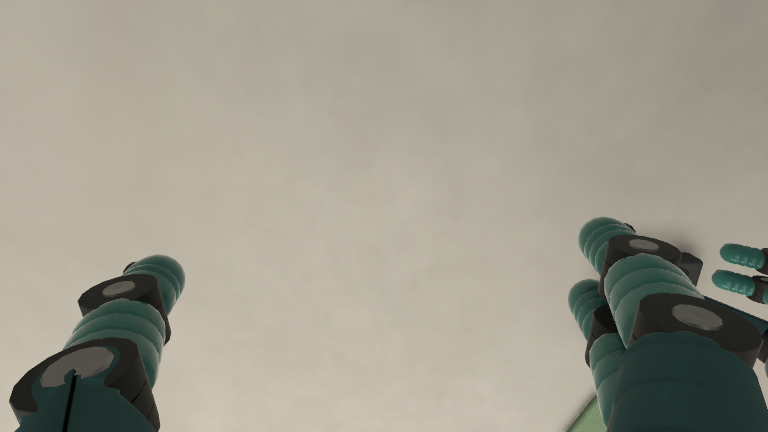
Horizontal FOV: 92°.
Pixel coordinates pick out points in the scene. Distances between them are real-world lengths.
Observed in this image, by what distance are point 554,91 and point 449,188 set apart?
6.35 inches

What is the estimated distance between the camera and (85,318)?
0.091 meters

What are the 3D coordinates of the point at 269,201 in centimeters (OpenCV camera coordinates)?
(-14.5, -1.8, 47.0)

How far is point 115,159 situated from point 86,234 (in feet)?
0.385

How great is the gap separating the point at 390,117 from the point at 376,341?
319mm

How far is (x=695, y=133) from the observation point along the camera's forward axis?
0.440m

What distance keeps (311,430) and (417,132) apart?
0.502m

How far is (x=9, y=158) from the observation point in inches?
17.81

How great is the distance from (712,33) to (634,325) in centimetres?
50.3

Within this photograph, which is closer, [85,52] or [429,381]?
[85,52]

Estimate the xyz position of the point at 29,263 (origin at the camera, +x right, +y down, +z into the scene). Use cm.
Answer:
(-47.9, 6.4, 50.1)

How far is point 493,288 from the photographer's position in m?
0.513

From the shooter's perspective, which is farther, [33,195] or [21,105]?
[33,195]

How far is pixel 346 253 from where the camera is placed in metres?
0.495

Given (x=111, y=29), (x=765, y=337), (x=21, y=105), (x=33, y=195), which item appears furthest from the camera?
(x=33, y=195)

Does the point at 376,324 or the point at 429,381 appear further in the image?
the point at 429,381

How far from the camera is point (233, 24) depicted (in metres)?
0.402

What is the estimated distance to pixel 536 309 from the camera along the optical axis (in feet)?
1.720

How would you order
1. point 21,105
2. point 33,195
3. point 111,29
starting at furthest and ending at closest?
point 33,195, point 21,105, point 111,29

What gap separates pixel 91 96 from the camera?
42.8cm

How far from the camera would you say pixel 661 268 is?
0.280ft

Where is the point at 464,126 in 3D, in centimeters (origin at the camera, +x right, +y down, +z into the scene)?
(9.5, -10.6, 43.8)

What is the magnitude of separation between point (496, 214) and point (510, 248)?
5.3cm
